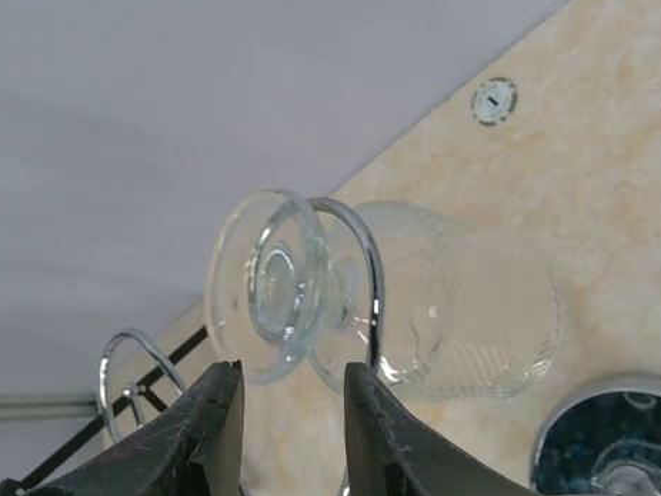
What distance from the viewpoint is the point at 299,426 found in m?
0.63

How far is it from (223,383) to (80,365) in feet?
2.68

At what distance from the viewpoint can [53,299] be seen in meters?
0.68

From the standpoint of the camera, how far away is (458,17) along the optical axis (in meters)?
0.49

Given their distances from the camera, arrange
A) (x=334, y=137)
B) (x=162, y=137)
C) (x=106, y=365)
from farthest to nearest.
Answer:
(x=106, y=365) > (x=334, y=137) > (x=162, y=137)

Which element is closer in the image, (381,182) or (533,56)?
(533,56)

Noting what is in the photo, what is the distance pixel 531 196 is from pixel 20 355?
65.3 cm

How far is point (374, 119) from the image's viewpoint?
0.57 m

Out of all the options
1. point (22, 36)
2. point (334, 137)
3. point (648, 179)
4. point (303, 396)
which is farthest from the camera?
point (303, 396)

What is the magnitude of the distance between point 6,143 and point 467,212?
0.37 metres

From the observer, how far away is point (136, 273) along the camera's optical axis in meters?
0.69

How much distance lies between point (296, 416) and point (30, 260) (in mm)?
312

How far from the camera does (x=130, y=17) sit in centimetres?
40.5

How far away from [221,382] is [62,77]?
0.38m

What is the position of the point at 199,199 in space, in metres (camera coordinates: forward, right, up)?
(0.599, -0.128, 0.046)

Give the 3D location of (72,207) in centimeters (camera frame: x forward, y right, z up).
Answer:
(55.5, -23.5, 3.6)

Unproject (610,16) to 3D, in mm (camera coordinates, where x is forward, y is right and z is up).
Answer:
(475, 207, 171)

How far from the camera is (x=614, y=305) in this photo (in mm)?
439

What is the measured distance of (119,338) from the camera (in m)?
0.82

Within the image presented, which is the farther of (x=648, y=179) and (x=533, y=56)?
(x=533, y=56)

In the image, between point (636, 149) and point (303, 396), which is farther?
point (303, 396)

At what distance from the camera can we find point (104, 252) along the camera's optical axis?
0.64m

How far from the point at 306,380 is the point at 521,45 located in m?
0.37
